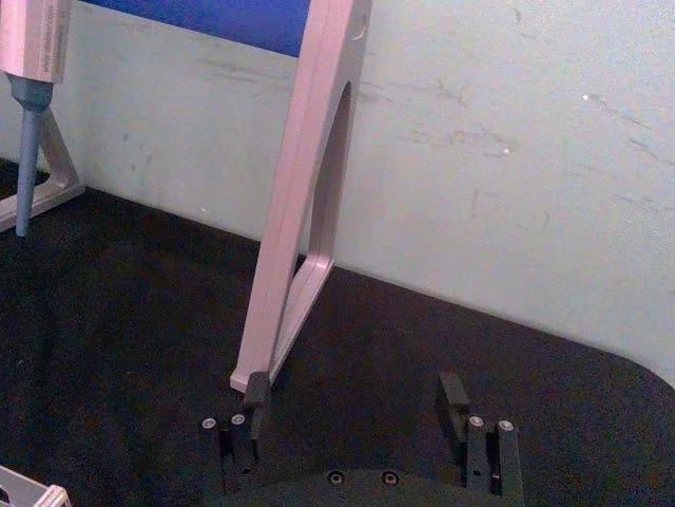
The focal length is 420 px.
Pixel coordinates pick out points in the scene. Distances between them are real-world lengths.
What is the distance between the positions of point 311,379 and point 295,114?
0.18 m

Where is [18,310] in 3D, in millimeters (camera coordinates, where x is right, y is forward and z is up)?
(-231, 300, -41)

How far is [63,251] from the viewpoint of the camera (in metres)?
0.36

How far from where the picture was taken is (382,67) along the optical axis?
0.32 metres

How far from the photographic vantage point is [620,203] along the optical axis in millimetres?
332

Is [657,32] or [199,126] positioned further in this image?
[199,126]

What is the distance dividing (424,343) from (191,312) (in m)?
0.20

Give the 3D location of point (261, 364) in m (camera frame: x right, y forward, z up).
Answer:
(-0.048, 0.271, -0.072)

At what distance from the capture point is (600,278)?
0.37 meters

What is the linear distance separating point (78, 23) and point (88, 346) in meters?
0.29

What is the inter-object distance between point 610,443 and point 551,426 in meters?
0.04

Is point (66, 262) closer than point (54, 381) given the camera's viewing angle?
No

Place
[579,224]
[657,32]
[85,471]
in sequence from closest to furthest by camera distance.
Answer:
[85,471] < [657,32] < [579,224]

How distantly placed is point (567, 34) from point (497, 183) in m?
0.12

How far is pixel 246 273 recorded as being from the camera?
1.264ft

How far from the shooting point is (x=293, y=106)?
0.703ft

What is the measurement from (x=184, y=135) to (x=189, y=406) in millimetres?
259

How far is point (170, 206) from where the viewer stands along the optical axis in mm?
449

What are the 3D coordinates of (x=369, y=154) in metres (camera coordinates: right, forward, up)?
(0.030, 0.361, 0.086)

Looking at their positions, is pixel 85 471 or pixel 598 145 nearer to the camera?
pixel 85 471

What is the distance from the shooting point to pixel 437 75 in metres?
0.32

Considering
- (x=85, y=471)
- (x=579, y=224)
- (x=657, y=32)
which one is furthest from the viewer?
(x=579, y=224)

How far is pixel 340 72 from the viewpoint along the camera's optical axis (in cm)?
21.3
